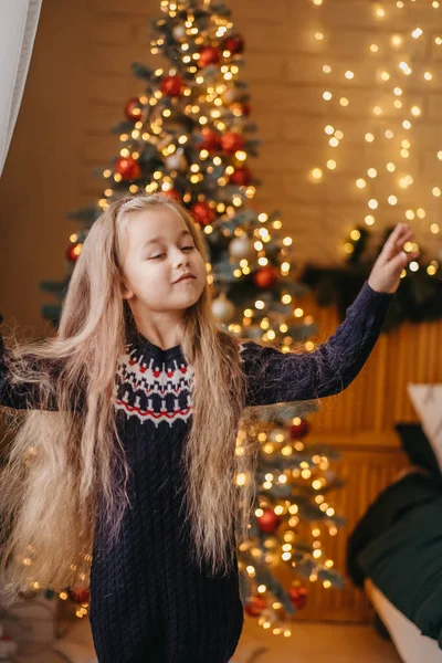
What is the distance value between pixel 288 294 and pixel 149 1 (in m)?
1.33

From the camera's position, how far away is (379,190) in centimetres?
320

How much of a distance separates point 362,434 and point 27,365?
2.00 m

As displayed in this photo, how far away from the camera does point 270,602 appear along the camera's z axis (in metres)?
2.54

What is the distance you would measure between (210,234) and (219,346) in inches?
37.4

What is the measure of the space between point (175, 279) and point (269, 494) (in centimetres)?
120

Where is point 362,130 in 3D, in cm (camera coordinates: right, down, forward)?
(53, -75, 318)

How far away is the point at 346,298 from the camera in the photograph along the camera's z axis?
3.10 metres

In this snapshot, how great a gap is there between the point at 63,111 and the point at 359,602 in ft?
7.00

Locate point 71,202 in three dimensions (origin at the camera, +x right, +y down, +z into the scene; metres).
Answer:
(-0.55, -0.47, 3.12)

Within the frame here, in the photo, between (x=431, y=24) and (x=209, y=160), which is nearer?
(x=209, y=160)

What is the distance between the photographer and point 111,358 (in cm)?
144

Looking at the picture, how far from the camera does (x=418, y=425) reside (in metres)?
3.08

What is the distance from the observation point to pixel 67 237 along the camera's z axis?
3123 mm

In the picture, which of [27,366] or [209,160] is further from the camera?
[209,160]

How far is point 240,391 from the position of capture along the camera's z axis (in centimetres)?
148

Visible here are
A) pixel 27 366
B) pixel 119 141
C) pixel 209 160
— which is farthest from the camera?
pixel 119 141

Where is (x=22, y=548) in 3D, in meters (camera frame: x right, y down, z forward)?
(-0.39, 0.42, 1.64)

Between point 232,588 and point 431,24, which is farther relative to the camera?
point 431,24

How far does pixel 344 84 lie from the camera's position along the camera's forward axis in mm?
3164

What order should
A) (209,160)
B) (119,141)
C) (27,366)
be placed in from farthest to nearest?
(119,141)
(209,160)
(27,366)

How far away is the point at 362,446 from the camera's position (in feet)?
10.5

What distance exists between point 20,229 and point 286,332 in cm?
117
